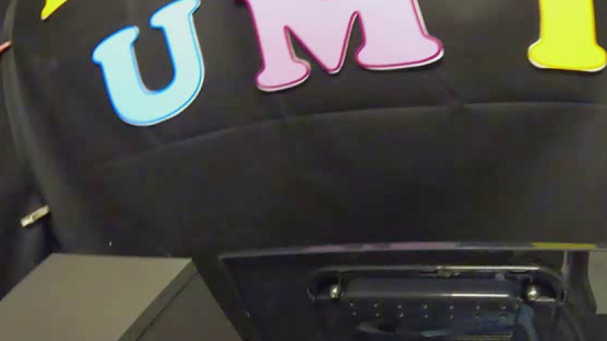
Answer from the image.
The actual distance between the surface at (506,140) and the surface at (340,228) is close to 43.2 cm.
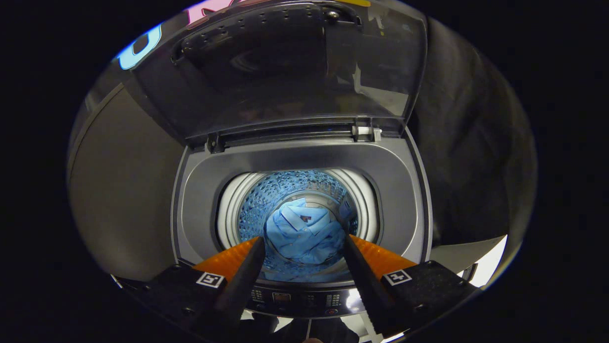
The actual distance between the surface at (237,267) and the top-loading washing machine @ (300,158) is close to 16.5 cm.
